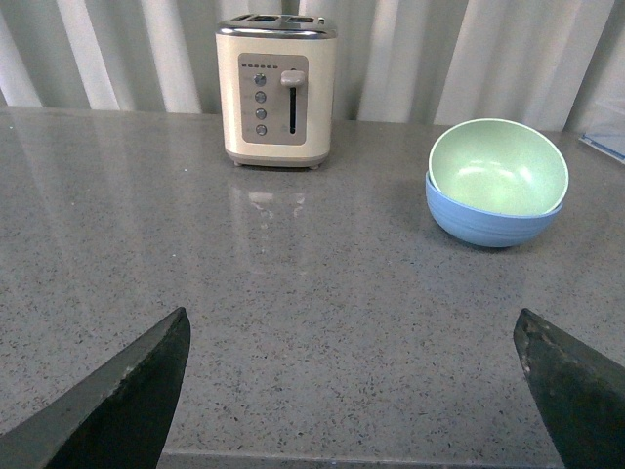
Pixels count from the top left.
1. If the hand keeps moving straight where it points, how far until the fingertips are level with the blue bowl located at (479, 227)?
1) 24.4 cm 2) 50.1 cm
1
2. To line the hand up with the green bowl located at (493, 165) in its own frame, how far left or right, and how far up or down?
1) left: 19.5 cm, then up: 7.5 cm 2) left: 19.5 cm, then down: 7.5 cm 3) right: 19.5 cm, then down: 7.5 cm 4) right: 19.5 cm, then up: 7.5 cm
3
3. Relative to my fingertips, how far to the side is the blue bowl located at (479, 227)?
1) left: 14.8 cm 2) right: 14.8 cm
2
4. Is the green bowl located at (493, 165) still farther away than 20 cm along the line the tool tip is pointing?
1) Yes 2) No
1
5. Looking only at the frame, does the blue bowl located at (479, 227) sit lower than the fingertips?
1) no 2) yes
1
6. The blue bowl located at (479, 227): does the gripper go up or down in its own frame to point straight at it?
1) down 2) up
1
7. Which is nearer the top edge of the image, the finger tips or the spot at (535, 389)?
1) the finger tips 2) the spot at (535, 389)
1
